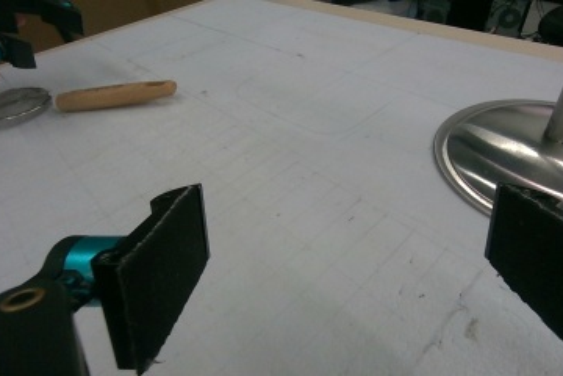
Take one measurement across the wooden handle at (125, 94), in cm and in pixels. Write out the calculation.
Real size ≈ 12.0 cm
Endpoints: (57, 103), (176, 88)
Apparent size = √((176 − 57)² + (103 − 88)²) = 120 px
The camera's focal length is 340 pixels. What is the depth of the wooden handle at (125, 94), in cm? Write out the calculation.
Distance = focal length × real size / apparent size = 340 × 12.0 / 120 = 34.0 cm
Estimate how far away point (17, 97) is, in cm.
36.6
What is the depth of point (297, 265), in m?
0.185
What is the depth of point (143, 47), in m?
0.467
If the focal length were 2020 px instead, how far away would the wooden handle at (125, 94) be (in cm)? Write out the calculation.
Distance = focal length × real size / apparent size = 2020 × 12.0 / 120 = 202.0 cm
